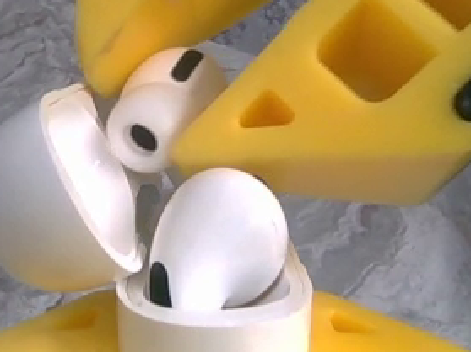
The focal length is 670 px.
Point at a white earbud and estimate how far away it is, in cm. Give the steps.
Pixel: (216, 256)
Endpoints: (154, 240), (287, 240)
Size in the image = 287 - 154 = 133 px
Real size: about 1.5 cm
Distance from the camera = focal length * real size / size in the image = 670 * 1.5 / 133 = 7.6 cm
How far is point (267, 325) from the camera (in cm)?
6.4
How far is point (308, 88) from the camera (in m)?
0.08
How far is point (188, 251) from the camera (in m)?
0.07
